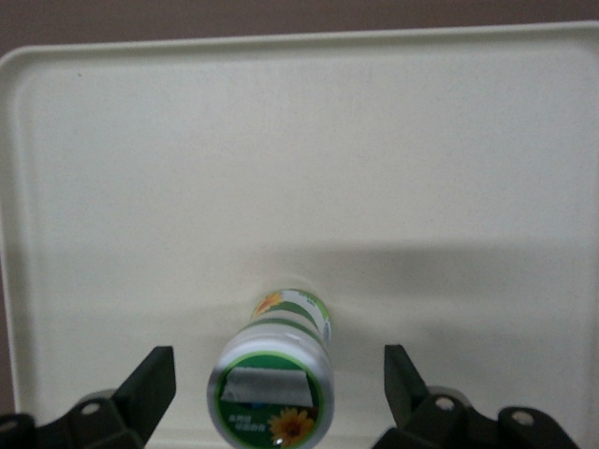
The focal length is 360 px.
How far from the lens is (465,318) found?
0.225 meters

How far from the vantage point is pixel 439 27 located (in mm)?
209

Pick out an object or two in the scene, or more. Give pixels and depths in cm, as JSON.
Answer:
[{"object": "cream tray", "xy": [374, 158], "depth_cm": 21.9}, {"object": "green gum", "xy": [274, 379], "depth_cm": 14.5}]

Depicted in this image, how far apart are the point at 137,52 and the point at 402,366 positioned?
0.741 ft

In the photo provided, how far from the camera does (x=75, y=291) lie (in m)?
0.240

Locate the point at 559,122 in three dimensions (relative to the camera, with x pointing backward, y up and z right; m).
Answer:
(-0.209, 0.060, 0.149)

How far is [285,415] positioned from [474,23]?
0.230 m

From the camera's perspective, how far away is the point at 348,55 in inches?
8.39

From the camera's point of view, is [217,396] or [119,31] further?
[119,31]

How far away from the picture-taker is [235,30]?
21.7cm

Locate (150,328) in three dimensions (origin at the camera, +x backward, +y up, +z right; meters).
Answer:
(-0.239, -0.069, -0.102)

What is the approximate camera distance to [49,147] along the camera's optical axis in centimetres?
23.1

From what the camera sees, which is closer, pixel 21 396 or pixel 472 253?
pixel 472 253

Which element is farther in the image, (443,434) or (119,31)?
(119,31)

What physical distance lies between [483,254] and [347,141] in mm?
108

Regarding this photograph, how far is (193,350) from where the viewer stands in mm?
238

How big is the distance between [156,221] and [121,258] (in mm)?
35

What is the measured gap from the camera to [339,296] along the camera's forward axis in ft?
0.750
